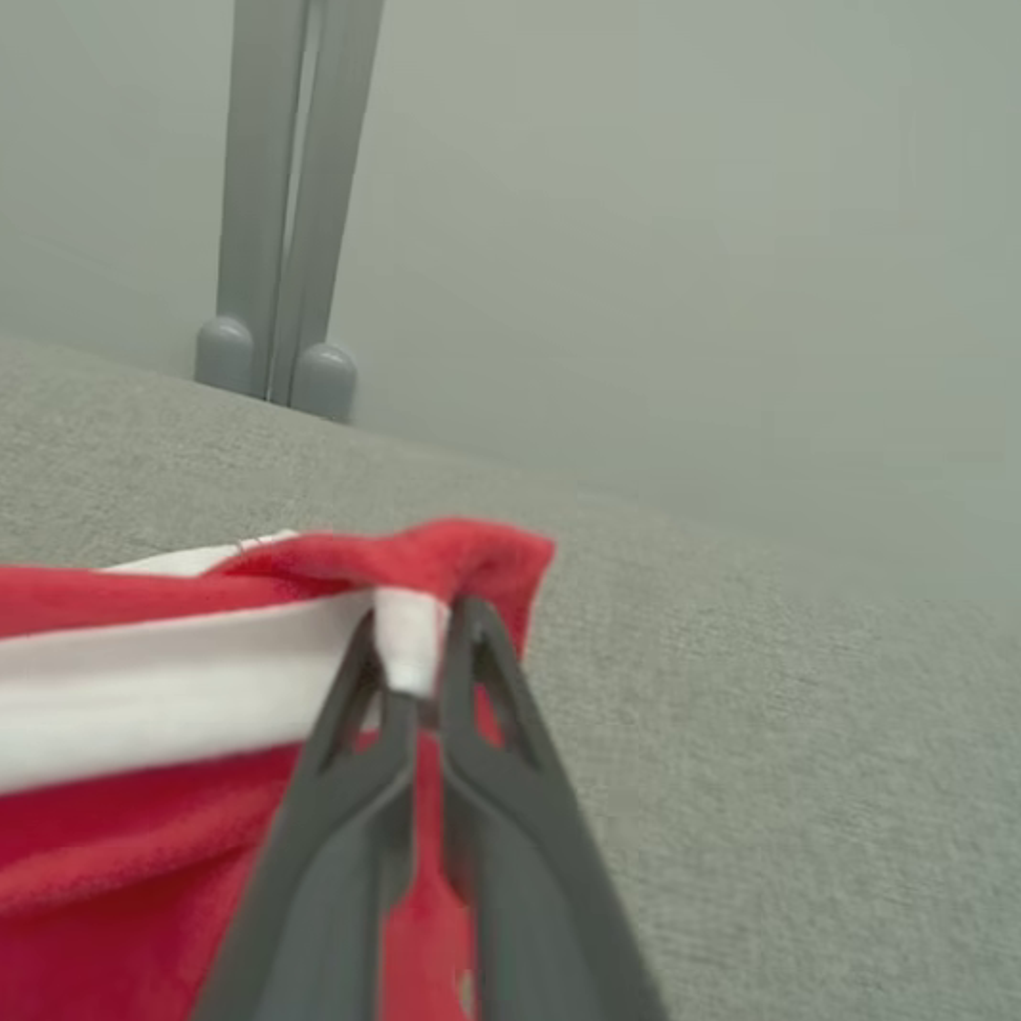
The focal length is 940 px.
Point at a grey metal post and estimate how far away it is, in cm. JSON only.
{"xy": [274, 136], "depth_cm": 53.6}
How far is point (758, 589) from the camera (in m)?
0.302
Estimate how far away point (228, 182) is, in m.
0.558
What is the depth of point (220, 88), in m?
0.525
